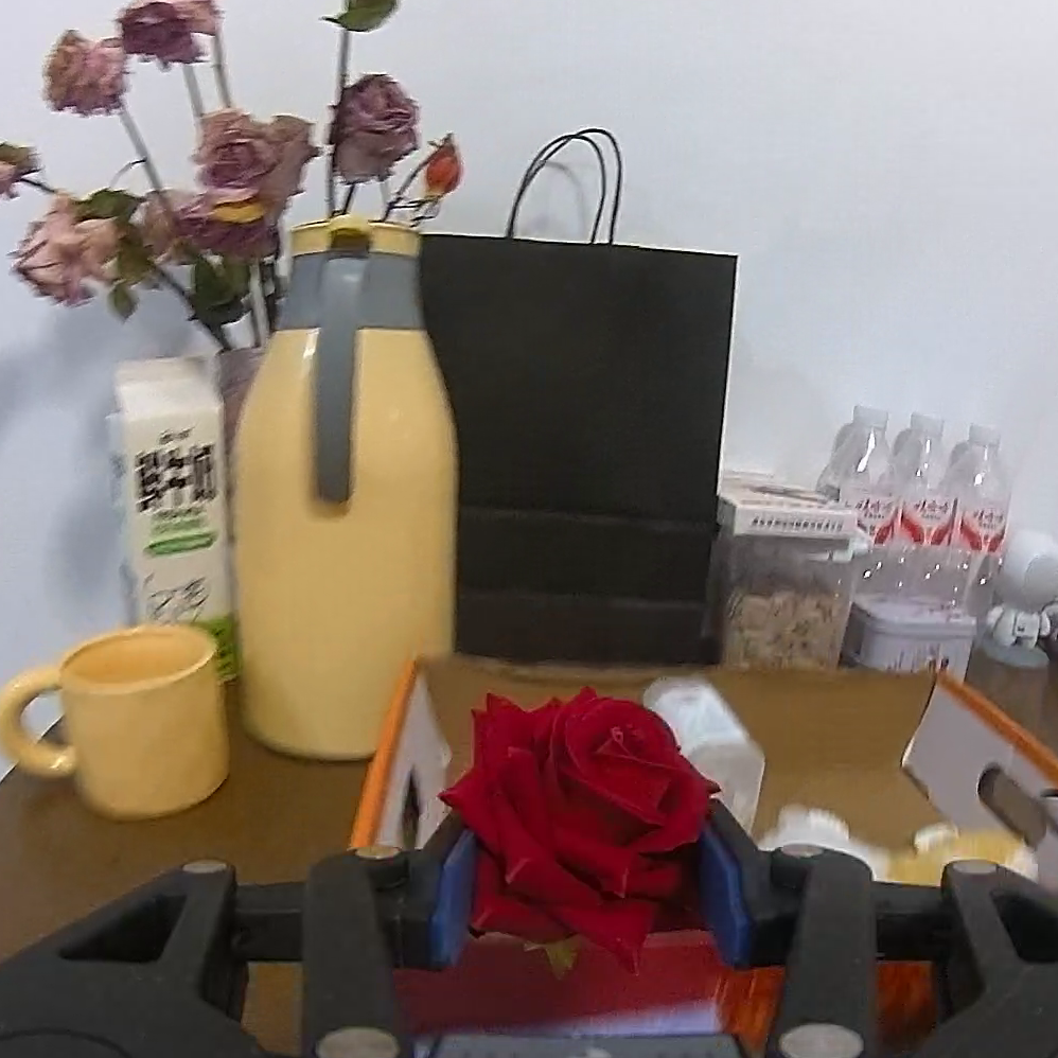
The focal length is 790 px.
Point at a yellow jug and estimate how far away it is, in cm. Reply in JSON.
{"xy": [346, 433], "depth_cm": 37.0}
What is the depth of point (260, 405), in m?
0.403
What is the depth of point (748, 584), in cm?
59.2
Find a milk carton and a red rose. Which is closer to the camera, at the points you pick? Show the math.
Milk carton: pixel (170, 452), depth ≈ 46.6 cm
Red rose: pixel (582, 801), depth ≈ 12.9 cm
Compare the depths: 12.9 < 46.6
Answer: red rose
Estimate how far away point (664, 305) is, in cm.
53.0
